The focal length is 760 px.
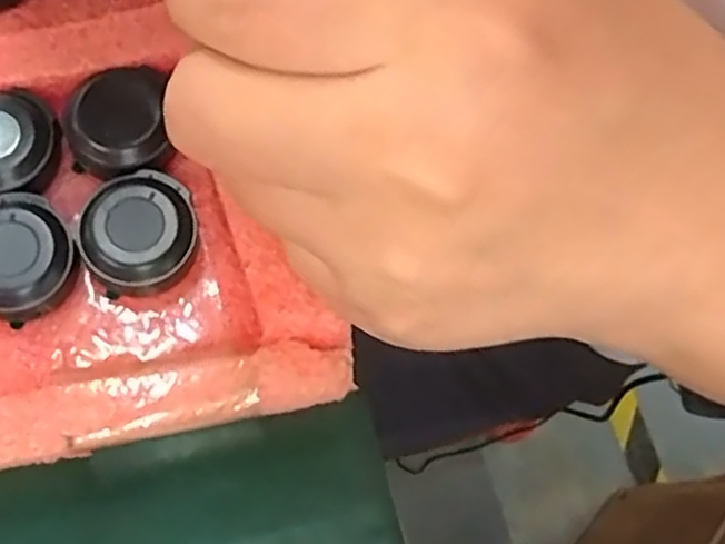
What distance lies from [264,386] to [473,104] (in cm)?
8.1

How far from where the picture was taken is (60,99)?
20.2cm

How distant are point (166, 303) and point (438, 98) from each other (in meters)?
0.095

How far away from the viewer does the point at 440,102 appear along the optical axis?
0.125 metres

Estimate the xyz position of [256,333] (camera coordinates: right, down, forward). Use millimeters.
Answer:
(-27, 16, 190)

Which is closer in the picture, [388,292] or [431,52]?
[431,52]

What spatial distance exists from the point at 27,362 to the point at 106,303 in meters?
0.025

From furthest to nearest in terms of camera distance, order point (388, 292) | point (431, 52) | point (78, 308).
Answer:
point (78, 308) → point (388, 292) → point (431, 52)

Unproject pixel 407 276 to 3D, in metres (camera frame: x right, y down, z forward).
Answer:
(0.008, 0.001, 0.144)

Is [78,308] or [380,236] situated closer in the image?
[380,236]

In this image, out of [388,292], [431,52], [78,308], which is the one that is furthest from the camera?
[78,308]

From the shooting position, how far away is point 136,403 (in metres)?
0.166

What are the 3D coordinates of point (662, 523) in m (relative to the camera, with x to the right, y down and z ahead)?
(0.302, 0.261, 0.831)

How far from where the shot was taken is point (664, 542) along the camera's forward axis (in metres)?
0.791

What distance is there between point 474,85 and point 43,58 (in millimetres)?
126

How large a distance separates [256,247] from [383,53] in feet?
0.239

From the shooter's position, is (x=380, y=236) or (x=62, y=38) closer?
(x=380, y=236)

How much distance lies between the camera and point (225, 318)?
0.190m

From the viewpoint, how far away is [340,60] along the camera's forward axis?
12.6cm

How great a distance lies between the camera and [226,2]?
0.129 meters

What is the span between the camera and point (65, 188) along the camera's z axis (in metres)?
0.197

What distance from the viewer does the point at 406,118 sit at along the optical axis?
0.126 meters
